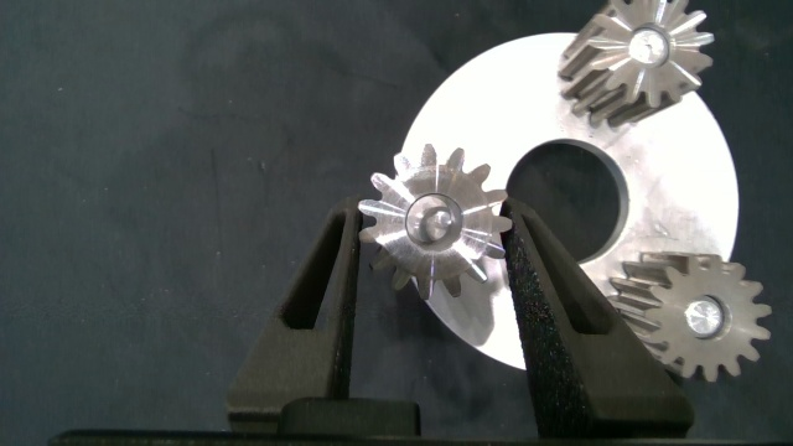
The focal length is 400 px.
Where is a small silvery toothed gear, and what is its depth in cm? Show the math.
Position in the image: (436, 229)
Opposite edges: (400, 154), (462, 273)
Span in the image = sqrt((462 - 400)^2 + (273 - 154)^2) = 134 px
True span ≈ 3.6 cm
Distance = focal length * true span / span in the image = 400 * 3.6 / 134 = 10.7 cm
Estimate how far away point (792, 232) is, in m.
0.17
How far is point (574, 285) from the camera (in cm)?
9.0
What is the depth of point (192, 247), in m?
0.17
